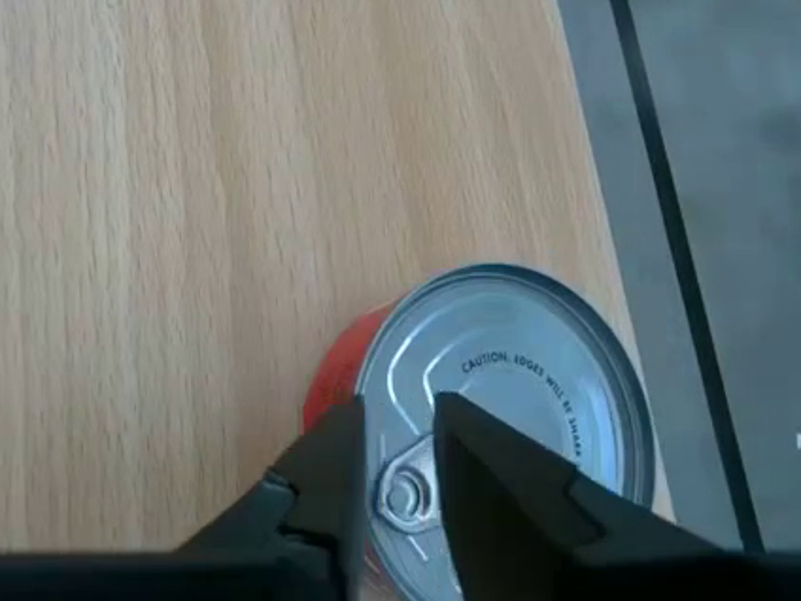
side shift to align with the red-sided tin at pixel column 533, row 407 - 4 cm to the right
